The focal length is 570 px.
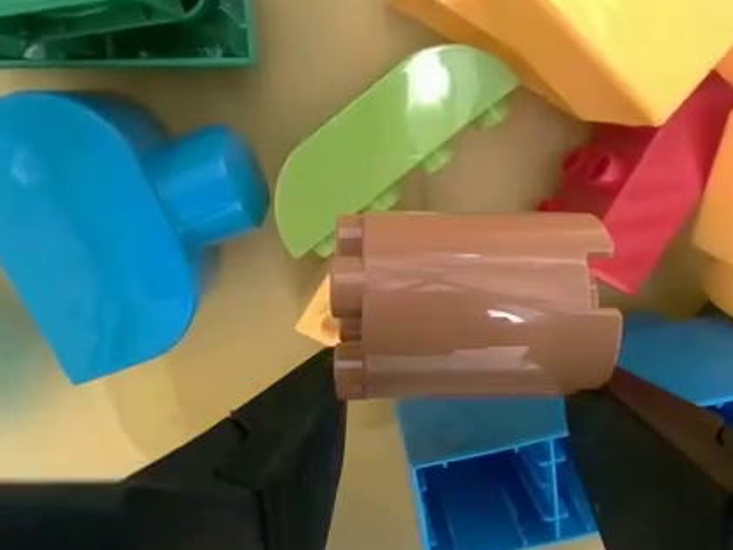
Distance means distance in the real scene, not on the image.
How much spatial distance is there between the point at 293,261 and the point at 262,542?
10.8 centimetres

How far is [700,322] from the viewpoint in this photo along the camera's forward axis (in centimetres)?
14.9

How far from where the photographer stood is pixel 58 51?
120 millimetres

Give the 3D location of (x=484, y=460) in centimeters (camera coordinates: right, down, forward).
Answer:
(3.2, 5.0, 14.9)

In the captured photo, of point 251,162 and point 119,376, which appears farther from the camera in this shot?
point 119,376

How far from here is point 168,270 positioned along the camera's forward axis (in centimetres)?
12.8

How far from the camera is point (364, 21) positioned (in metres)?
0.145

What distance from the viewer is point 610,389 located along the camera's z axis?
85 millimetres

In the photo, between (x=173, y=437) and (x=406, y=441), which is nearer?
(x=406, y=441)

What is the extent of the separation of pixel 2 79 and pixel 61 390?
8.8cm

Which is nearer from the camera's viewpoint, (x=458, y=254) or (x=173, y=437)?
(x=458, y=254)

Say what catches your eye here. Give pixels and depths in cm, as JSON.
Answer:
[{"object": "brown curved block", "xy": [474, 301], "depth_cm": 8.3}]

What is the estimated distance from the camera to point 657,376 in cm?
13.0

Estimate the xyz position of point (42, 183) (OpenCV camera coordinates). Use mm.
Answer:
(-67, -19, 122)

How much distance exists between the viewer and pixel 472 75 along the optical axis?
0.118 meters

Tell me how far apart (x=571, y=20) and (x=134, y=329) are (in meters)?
0.109

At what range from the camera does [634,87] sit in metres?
0.092

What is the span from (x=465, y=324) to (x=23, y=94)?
0.101 metres
